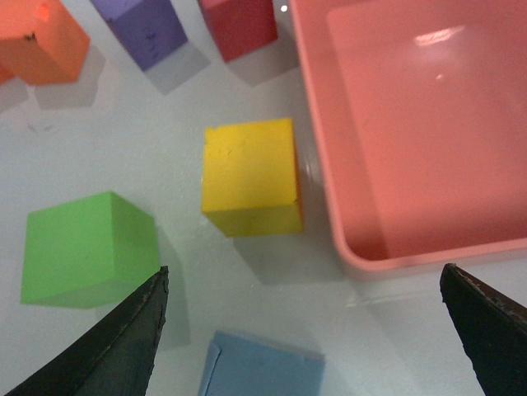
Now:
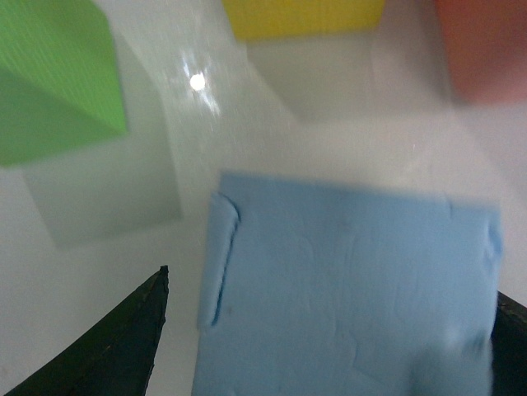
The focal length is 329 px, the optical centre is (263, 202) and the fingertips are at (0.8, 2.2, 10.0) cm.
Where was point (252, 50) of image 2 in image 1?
[236, 241]
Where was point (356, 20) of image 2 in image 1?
[291, 229]
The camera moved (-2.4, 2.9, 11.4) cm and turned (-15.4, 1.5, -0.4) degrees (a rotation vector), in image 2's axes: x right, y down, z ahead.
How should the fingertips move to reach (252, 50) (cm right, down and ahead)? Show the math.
In image 1: (236, 241)
Lens distortion: small
Corrected for the turn = (236, 241) rotated by (15.4, -1.5, 0.4) degrees = (227, 152)
Disparity in y = 152 - 50 = 102 px
Pixels from centre = 152 - 202 = -50 px
Depth = (focal length × move down - pixels from centre × move ahead) / disparity = (329 × 2.9 - (-50) × 11.4) / 102 = (954.1 - (-570)) / 102 = 1524.1 / 102 = 14.9 cm
Right of the camera = (x - centre x) × depth / focal length = (252 - 263) × 14.9 / 329 = -0.5 cm
Down from the camera = (y - centre y) × depth / focal length = (50 - 202) × 14.9 / 329 = -6.9 cm
Offset = (right, down, depth) - fingertips = (-0.5, -6.9, 14.9) - (0.8, 2.2, 10.0) = (-1.3, -9.1, 4.9) cm
Between the fingers? no
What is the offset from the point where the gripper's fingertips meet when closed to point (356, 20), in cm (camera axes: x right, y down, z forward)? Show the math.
In image 1: (291, 229)
Lens distortion: small
Corrected for the turn = (291, 229) rotated by (15.4, -1.5, 0.4) degrees = (283, 140)
Disparity in y = 140 - 20 = 120 px
Pixels from centre = 140 - 202 = -62 px
Depth = (focal length × move down - pixels from centre × move ahead) / disparity = (329 × 2.9 - (-62) × 11.4) / 120 = (954.1 - (-706.8)) / 120 = 1660.9 / 120 = 13.8 cm
Right of the camera = (x - centre x) × depth / focal length = (356 - 263) × 13.8 / 329 = 3.9 cm
Down from the camera = (y - centre y) × depth / focal length = (20 - 202) × 13.8 / 329 = -7.6 cm
Offset = (right, down, depth) - fingertips = (3.9, -7.6, 13.8) - (0.8, 2.2, 10.0) = (3.1, -9.8, 3.8) cm
Between the fingers? no
